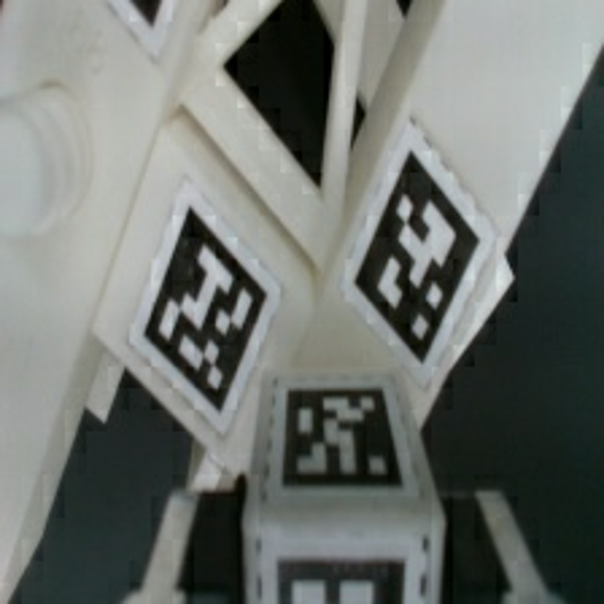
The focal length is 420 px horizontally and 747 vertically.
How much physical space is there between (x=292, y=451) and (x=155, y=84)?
0.050m

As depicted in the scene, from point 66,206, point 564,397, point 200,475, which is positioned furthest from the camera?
point 564,397

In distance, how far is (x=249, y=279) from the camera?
0.308ft

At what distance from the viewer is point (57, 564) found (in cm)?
22.2

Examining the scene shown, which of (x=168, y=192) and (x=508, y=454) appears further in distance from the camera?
(x=508, y=454)

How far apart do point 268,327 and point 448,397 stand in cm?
13.9

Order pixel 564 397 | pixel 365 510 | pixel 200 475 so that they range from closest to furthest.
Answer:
pixel 365 510 < pixel 200 475 < pixel 564 397

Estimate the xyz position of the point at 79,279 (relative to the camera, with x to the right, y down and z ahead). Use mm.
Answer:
(-49, -2, 92)

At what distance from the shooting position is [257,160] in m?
0.097

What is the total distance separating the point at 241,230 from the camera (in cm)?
9.2

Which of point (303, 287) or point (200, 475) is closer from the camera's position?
point (303, 287)

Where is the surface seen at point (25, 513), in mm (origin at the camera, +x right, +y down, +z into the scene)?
(-67, 29, 102)

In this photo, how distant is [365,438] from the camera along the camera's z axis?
7.1 cm

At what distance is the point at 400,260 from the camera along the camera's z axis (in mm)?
94

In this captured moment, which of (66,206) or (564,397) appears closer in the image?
(66,206)

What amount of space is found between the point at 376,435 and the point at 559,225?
163 millimetres

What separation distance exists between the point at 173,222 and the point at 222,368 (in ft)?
0.070

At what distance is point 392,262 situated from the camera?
94mm

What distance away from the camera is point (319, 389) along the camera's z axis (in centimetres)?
7.9

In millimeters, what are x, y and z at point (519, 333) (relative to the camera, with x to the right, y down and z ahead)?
(101, 10, 203)

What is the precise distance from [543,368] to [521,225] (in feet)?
0.143

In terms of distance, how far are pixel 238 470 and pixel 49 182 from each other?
0.052 meters

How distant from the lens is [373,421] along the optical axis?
74 mm
